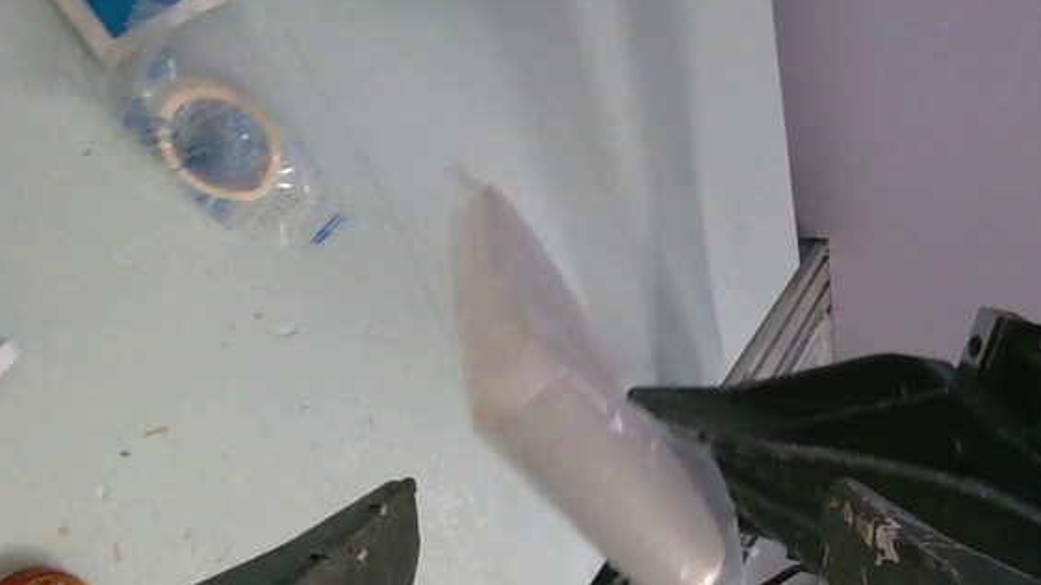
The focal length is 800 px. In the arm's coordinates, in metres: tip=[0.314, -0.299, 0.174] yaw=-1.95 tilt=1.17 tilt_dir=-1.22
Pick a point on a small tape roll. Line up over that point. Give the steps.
Small tape roll: at (192, 91)
Going straight down, the gripper lands at: (602, 494)
Error right in the picture ≈ 0.020 m (measured in the arm's xy plane; from this camera angle, the point appears left of the landing spot)
Error up in the picture ≈ 0.088 m
Picture right, in the arm's axes = (cos(yaw), sin(yaw)) = (cos(-1.95), sin(-1.95)) = (-0.370, -0.929)
Picture up, in the arm's axes = (-sin(yaw), cos(yaw)) = (0.929, -0.370)
Move = error right · picture right + error up · picture up = 0.020 · (-0.370, -0.929) + 0.088 · (0.929, -0.370) = (0.074, -0.051) m
Target = tip + move = (0.314, -0.299) + (0.074, -0.051) = (0.388, -0.350) m
Length of the move = √(0.074² + (-0.051)²) = 0.090 m
Lined up to begin with (within 0.02 m)? 0.090 ≥ 0.02, so no
